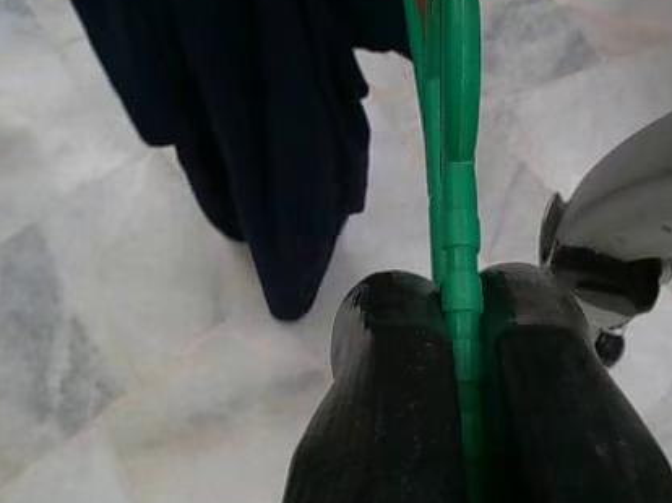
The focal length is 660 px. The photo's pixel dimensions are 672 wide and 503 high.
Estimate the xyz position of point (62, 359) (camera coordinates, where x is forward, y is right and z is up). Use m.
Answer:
(0.816, -0.324, -0.129)

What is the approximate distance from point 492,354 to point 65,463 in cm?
81.5

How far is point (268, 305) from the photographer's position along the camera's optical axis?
803 millimetres

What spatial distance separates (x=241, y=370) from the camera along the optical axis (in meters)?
0.810

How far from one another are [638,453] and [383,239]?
2.617 feet

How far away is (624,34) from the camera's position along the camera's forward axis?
36.62 inches

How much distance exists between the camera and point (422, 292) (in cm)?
8.1

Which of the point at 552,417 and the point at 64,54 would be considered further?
the point at 64,54

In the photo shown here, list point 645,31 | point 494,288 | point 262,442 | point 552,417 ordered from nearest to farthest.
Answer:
point 552,417 < point 494,288 < point 262,442 < point 645,31

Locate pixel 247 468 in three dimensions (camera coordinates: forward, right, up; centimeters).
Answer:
(77.9, -10.2, -25.5)

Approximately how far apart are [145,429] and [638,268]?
607 mm

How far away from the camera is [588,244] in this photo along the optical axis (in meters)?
0.399

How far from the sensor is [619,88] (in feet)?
2.979

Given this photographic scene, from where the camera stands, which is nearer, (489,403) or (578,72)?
(489,403)

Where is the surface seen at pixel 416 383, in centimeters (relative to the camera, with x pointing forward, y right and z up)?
(6.4, 0.8, -1.3)

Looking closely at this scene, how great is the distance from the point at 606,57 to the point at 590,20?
64mm

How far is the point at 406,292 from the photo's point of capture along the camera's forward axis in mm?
80

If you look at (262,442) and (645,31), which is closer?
(262,442)

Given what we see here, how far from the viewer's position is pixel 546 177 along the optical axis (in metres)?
0.874

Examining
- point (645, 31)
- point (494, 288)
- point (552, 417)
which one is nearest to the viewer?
point (552, 417)

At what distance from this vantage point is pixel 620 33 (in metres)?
0.931

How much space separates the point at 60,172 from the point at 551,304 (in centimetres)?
89.5

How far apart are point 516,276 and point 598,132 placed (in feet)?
2.936
